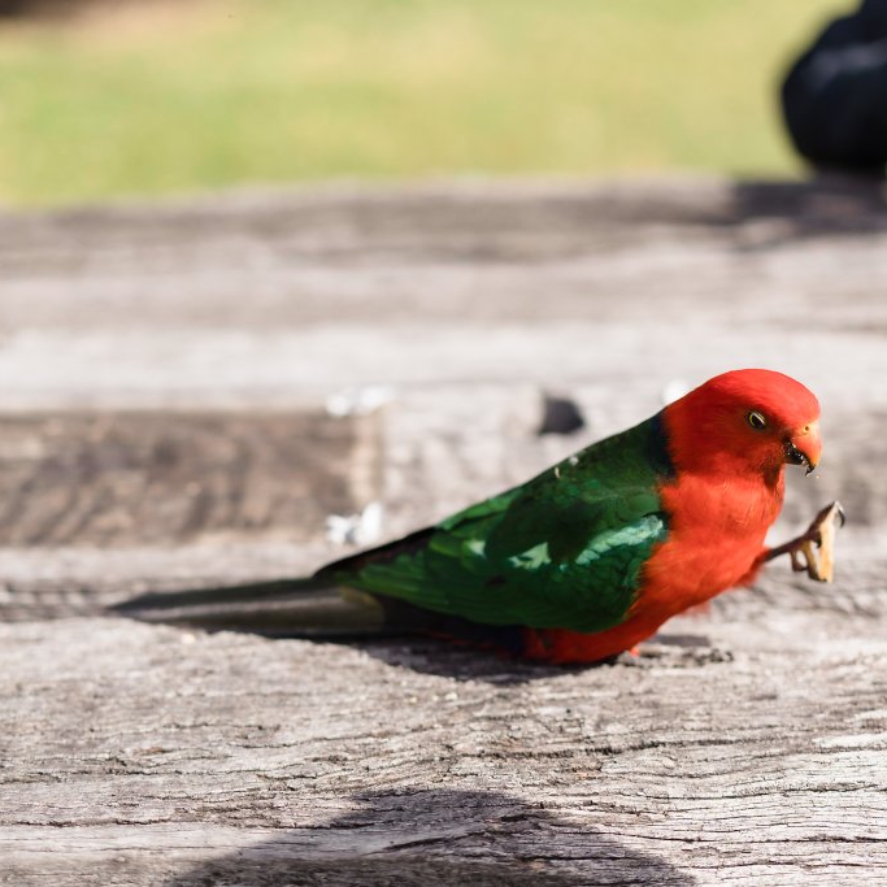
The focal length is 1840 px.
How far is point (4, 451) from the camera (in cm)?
111.6
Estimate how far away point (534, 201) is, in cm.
141.9
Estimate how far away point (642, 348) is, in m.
1.208
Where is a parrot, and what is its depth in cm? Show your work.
Pixel: (574, 539)
Opposite edges: (117, 608), (818, 459)
Size in the image = √((818 − 117)² + (608 − 459)²) = 717 px
Actual size ≈ 38.0 cm
Distance from the camera = focal length × actual size ÷ size in the image = 1840 × 38.0 ÷ 717 = 97.5 cm
